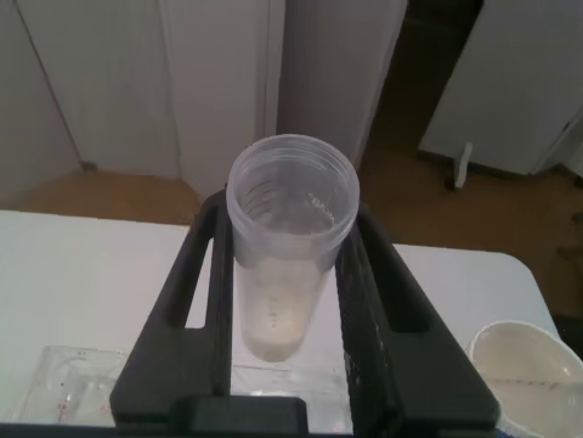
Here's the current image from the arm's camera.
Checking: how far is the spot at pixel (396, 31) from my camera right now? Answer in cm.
Approximately 90.5 cm

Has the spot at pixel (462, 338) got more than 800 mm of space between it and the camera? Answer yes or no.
No

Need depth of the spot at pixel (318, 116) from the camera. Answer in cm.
Approximately 113.5 cm

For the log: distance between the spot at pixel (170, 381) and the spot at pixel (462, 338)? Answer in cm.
Approximately 37.6 cm

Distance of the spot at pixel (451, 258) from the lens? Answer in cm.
Approximately 44.1 cm

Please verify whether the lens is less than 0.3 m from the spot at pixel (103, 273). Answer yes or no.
No

